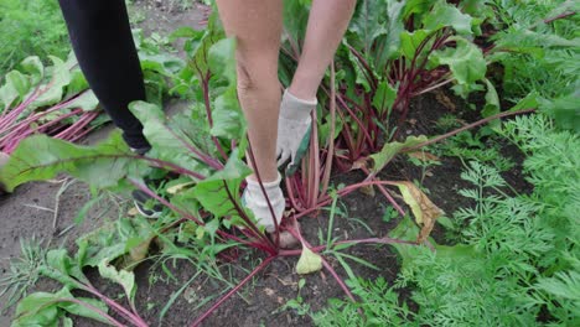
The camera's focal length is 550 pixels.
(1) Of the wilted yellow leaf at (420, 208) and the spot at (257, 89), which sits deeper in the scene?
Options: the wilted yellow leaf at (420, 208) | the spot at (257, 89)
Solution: the wilted yellow leaf at (420, 208)
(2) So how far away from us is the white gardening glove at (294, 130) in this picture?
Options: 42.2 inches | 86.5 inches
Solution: 42.2 inches
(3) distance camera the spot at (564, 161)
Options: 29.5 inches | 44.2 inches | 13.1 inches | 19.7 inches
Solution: 29.5 inches
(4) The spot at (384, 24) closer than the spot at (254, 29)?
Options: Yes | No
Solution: No
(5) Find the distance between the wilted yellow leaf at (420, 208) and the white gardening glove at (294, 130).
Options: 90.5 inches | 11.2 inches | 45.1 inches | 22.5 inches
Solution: 11.2 inches
